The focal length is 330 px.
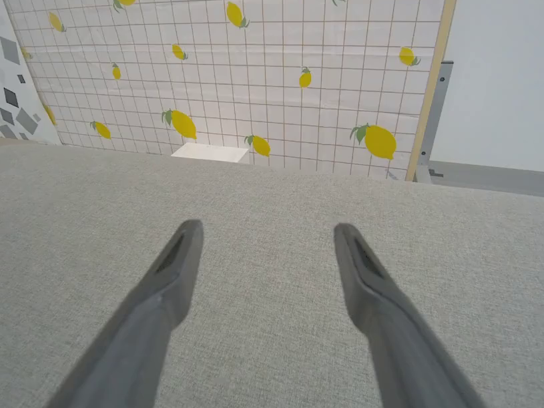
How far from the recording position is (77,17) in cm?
90.2

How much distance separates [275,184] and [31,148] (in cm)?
44.4

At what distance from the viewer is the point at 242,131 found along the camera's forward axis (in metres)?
0.96

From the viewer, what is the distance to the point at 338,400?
0.19 m

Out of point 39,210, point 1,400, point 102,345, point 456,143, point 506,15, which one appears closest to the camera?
point 102,345

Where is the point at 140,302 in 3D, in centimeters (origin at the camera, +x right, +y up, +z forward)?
(-3.0, -2.3, 7.5)

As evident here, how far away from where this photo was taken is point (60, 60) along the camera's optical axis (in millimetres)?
999

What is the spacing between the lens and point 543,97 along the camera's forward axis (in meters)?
0.85

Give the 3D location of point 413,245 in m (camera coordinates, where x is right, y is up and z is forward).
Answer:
(0.126, -0.037, 0.300)

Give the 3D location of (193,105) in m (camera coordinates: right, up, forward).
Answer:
(-0.230, 0.289, 0.957)

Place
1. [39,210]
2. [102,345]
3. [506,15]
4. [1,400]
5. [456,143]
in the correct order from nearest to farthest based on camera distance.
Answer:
[102,345]
[1,400]
[39,210]
[506,15]
[456,143]

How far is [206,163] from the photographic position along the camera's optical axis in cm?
45.6

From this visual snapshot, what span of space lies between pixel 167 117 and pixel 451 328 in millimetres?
963

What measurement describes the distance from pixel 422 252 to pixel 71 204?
369 millimetres

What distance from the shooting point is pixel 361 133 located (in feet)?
2.81

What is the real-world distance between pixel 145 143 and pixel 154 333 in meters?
1.12

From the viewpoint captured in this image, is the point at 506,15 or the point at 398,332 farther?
the point at 506,15

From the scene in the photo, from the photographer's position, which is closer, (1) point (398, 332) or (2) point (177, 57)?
(1) point (398, 332)

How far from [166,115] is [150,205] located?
0.72 m

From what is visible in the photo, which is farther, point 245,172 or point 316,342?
point 245,172

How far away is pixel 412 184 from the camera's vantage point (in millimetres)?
399

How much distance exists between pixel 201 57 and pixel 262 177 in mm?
604

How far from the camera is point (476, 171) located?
1004 mm
